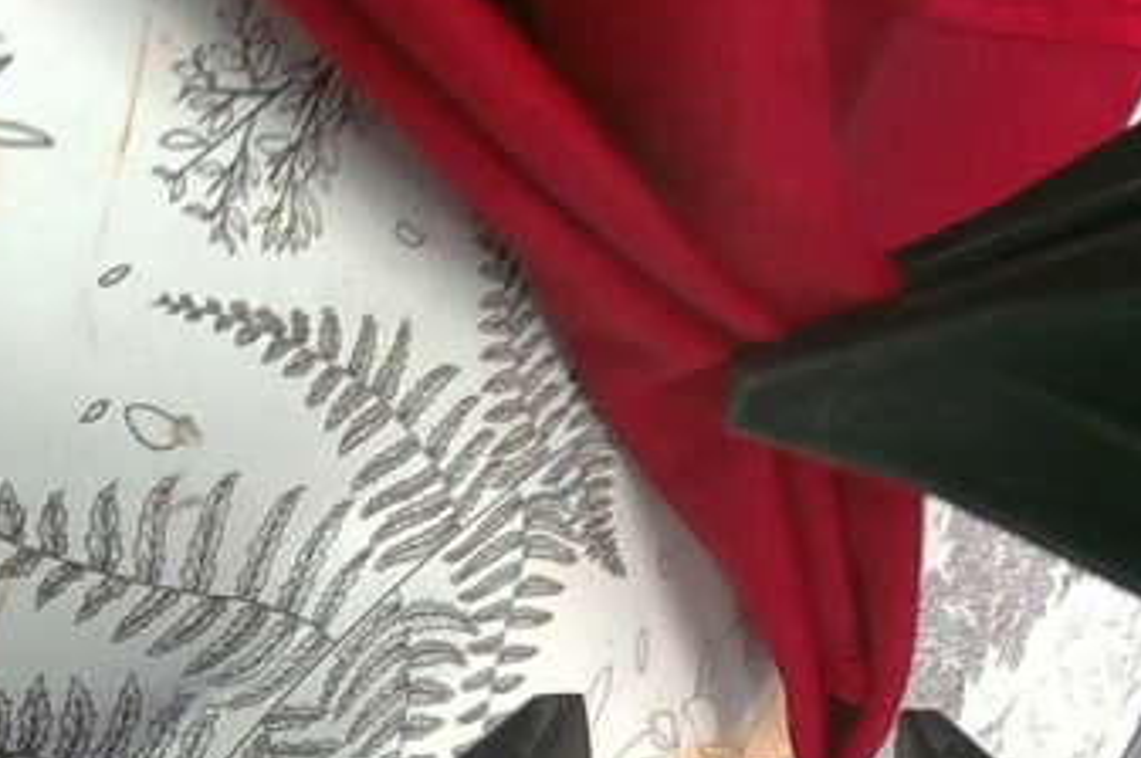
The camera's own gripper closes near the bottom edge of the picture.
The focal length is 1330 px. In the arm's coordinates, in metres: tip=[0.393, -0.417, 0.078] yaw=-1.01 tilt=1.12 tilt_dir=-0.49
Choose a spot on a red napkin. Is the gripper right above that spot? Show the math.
Red napkin: at (726, 18)
Spot straight below the gripper: (382, 627)
Gap right in the image ≈ 0.023 m
Gap up in the image ≈ 0.073 m
Image right, in the arm's axes = (cos(yaw), sin(yaw)) = (cos(-1.01), sin(-1.01)) = (0.532, -0.847)
Image up, in the arm's axes = (-sin(yaw), cos(yaw)) = (0.847, 0.532)
Move = gap right * image right + gap up * image up = 0.023 * (0.532, -0.847) + 0.073 * (0.847, 0.532) = (0.074, 0.019) m
Target = tip + move = (0.393, -0.417) + (0.074, 0.019) = (0.467, -0.398) m
Distance to move = sqrt(0.074^2 + 0.019^2) = 0.076 m
Lined up (within 0.02 m)? 0.076 >= 0.02, so no
